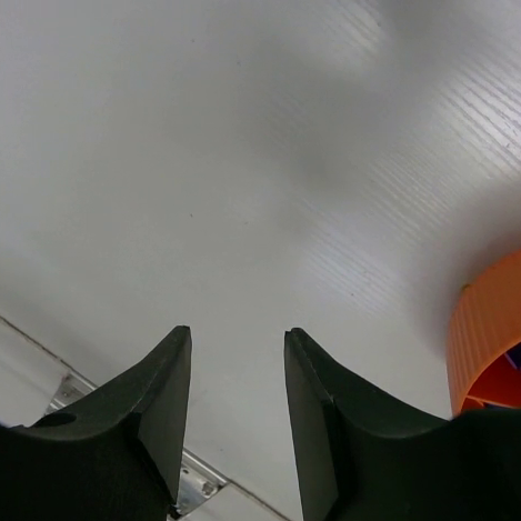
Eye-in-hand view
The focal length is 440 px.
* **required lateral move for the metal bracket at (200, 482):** left
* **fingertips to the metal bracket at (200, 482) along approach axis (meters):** 0.056
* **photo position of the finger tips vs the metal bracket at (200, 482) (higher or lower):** higher
